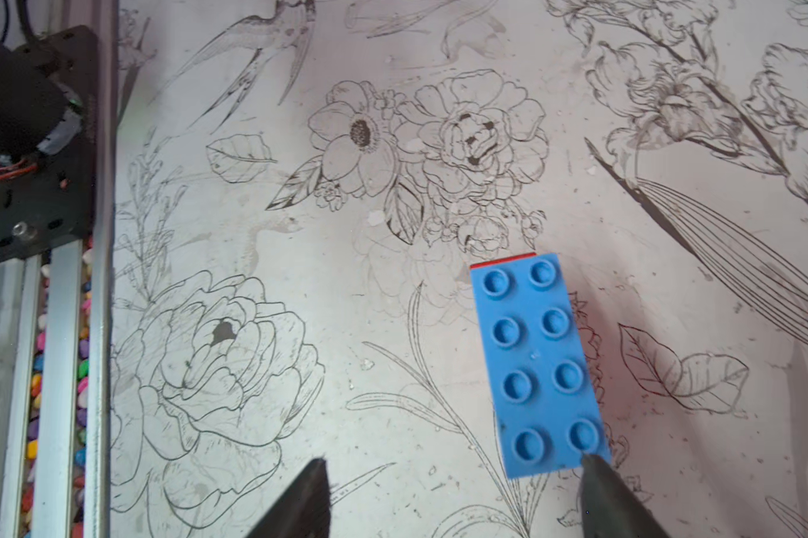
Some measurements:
how far is the top blue brick located at 547,410 in front of gripper along the direction its pointing
2.7 centimeters
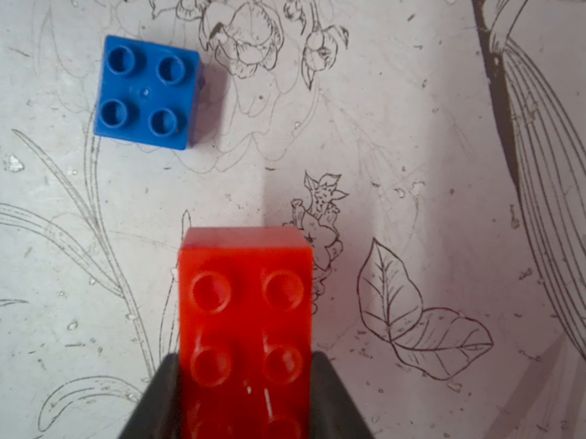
how far is the square blue brick located at 151,74 in front of gripper along the direction its pointing
a. 10.7 centimeters
b. 3.1 centimeters
c. 5.8 centimeters
c
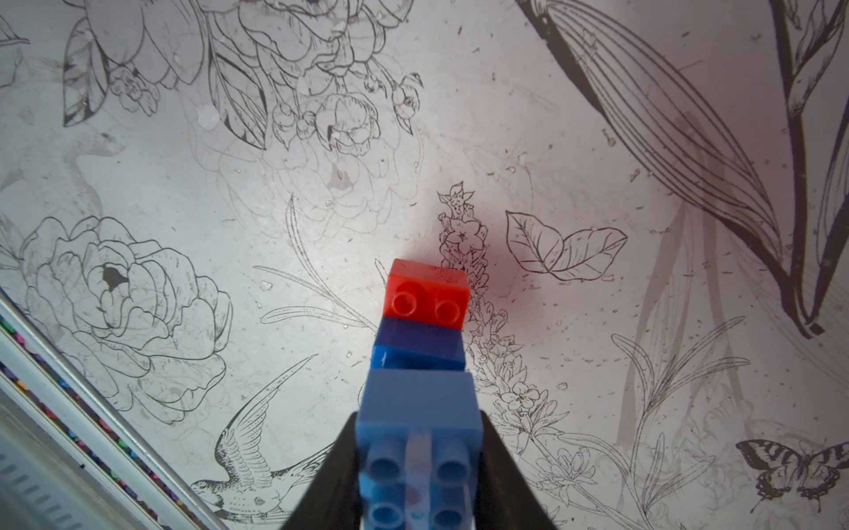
how far is the blue brick located at 411,345 in front of gripper along the direction its pointing
1.7 centimeters
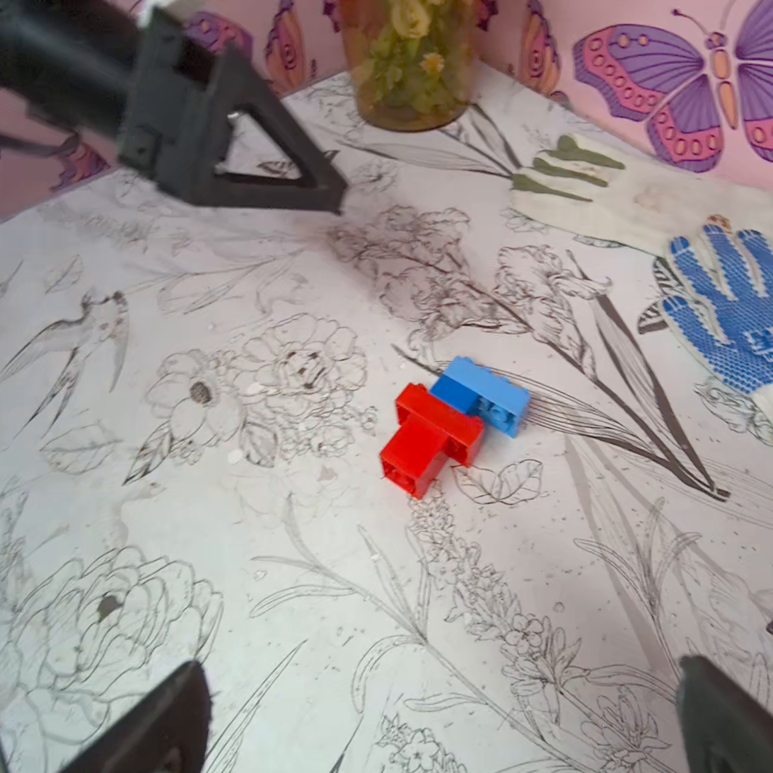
how far is the blue dotted glove located at 753,325 in front of gripper along the direction its pointing
a. 60.9 centimeters
b. 110.5 centimeters
c. 33.6 centimeters
d. 200.3 centimeters
c
